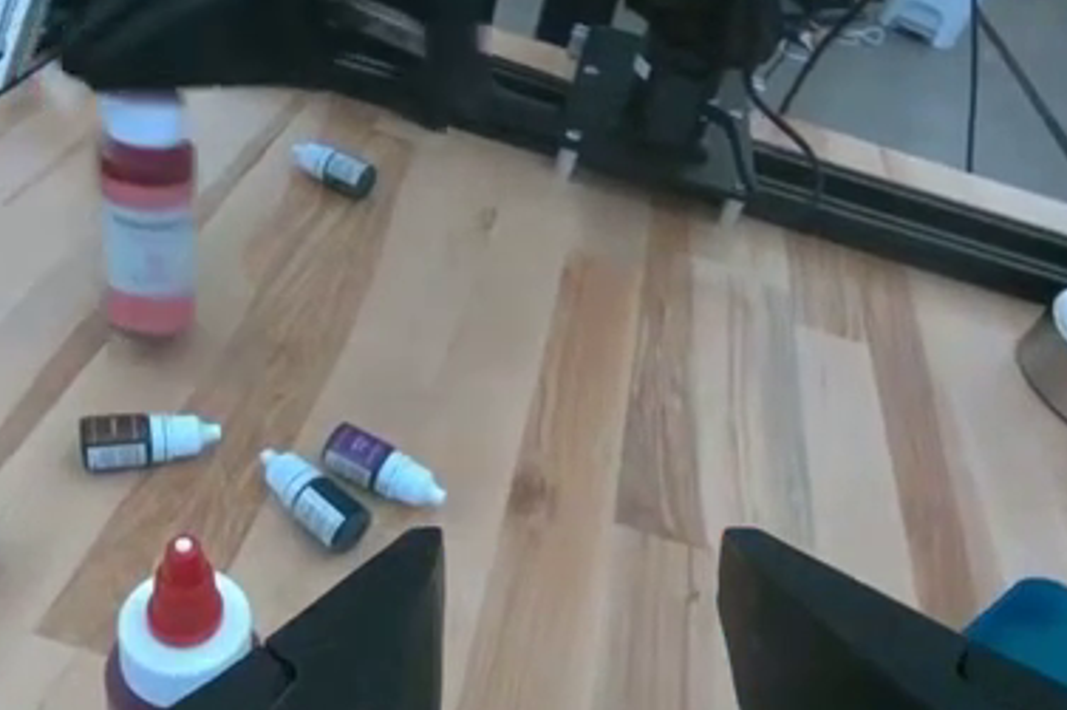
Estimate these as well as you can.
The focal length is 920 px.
(1) Jaw opening for the bottle located at <148, 156>?
A: 0.005 meters
B: 0.009 meters
C: 0.030 meters
D: 0.016 meters
Solution: C
